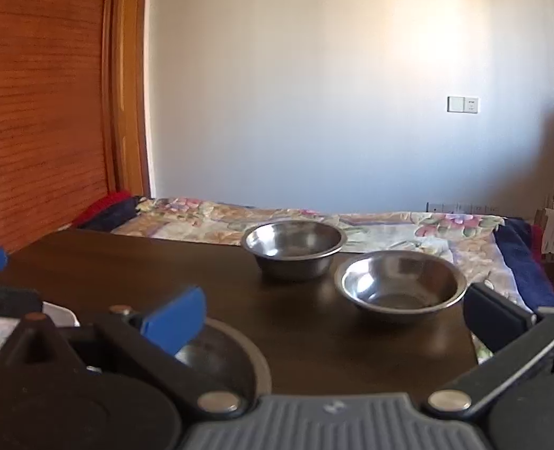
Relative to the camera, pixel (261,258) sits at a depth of 0.5 m.
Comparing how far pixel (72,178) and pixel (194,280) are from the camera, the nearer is pixel (194,280).
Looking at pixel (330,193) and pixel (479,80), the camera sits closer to pixel (479,80).
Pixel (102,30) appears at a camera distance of 1.3 m.
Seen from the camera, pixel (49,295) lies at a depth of 0.4 m.
